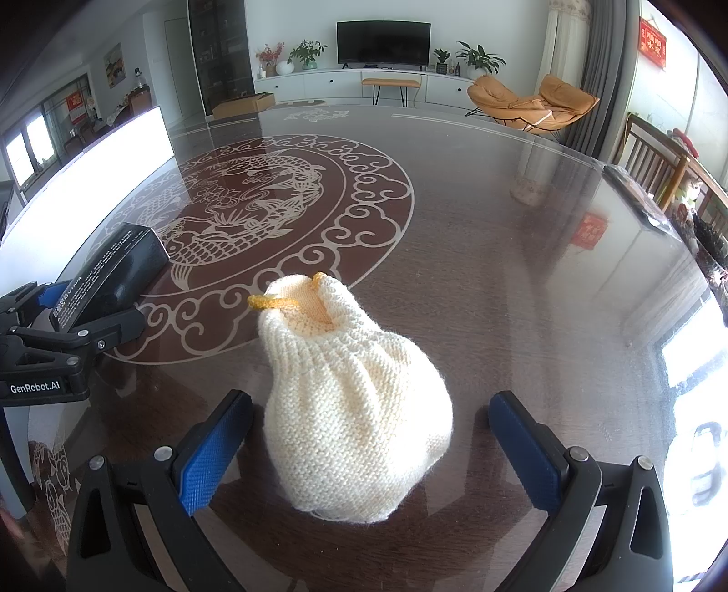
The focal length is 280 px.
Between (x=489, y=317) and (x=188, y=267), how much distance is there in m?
0.197

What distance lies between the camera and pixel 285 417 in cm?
7.2

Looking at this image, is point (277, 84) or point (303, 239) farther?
point (277, 84)

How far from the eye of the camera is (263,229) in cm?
18.5

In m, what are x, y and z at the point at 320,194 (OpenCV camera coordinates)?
(-0.039, -0.096, 0.211)

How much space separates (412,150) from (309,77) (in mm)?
2837

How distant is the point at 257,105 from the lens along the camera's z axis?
80.03 inches

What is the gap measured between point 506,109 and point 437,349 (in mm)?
1813

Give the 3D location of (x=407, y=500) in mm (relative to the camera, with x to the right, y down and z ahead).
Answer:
(15, 73, 91)

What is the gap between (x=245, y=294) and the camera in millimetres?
150

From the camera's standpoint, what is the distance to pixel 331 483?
0.209ft

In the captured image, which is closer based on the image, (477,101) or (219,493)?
(219,493)

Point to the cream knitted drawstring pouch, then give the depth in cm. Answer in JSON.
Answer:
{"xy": [355, 410], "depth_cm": 7.6}

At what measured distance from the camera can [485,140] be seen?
12.27 inches

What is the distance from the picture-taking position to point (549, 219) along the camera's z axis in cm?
20.0

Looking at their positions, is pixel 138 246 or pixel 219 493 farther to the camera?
pixel 138 246

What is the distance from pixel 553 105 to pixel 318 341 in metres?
2.291

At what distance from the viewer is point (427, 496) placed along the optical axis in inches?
3.59
